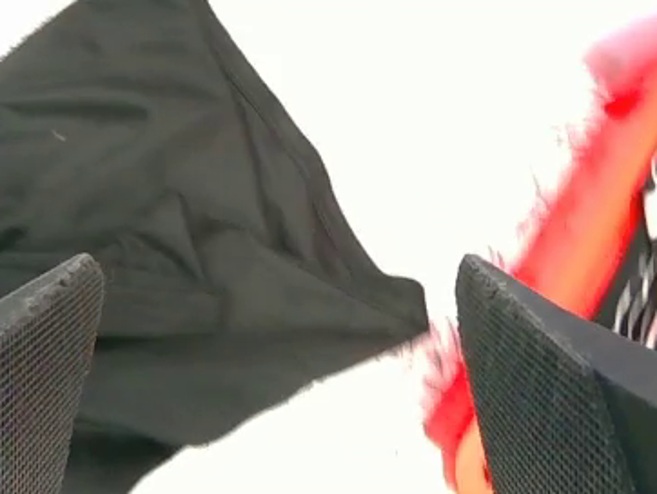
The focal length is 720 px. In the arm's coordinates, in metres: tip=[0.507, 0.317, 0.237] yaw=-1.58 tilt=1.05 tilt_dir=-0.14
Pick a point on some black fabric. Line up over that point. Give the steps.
Black fabric: at (126, 138)
Where the gripper would land: (187, 285)
Error right in the picture ≈ -0.032 m
Error up in the picture ≈ 0.071 m
Picture right, in the arm's axes = (cos(yaw), sin(yaw)) = (cos(-1.58), sin(-1.58)) = (-0.009, -1.000)
Picture up, in the arm's axes = (-sin(yaw), cos(yaw)) = (1.000, -0.009)
Move = error right × picture right + error up × picture up = -0.032 × (-0.009, -1.000) + 0.071 × (1.000, -0.009) = (0.071, 0.031) m
Goal = tip + move = (0.507, 0.317) + (0.071, 0.031) = (0.578, 0.348) m
Distance to move = √(0.071² + 0.031²) = 0.077 m
Lined up to begin with (within 0.02 m)? 0.077 ≥ 0.02, so no
